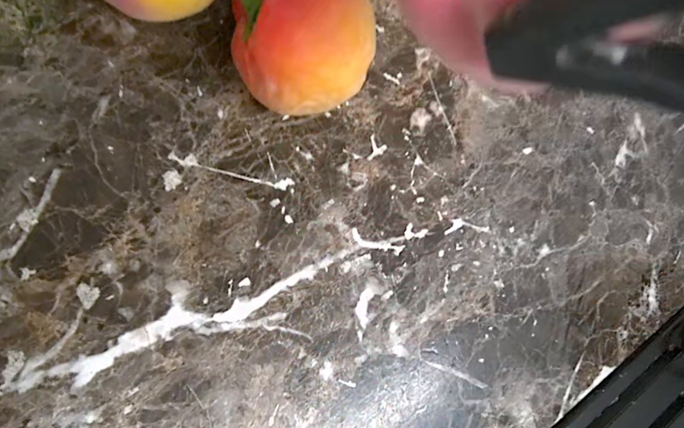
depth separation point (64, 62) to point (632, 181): 134 mm
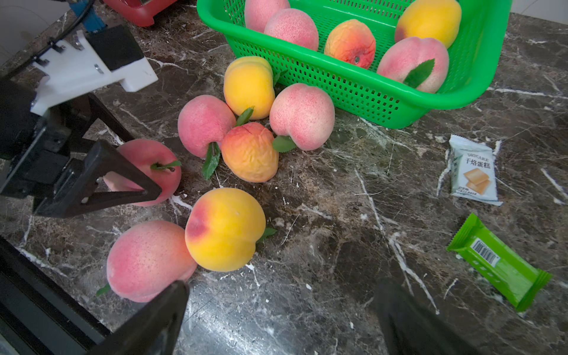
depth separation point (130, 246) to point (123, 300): 54 mm
